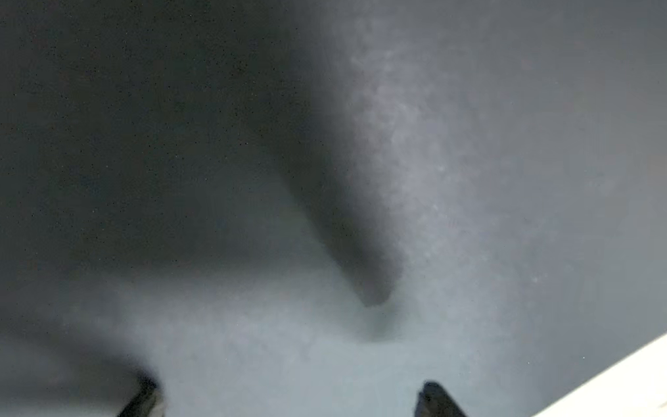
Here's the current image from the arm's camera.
distance from camera to pixel [651, 6] - 69 millimeters
depth to pixel [230, 337] - 96 millimeters
camera range to pixel [308, 185] - 76 millimeters
pixel [564, 59] range from camera - 71 millimeters
camera range to pixel [177, 246] - 75 millimeters
pixel [359, 213] camera distance - 84 millimeters
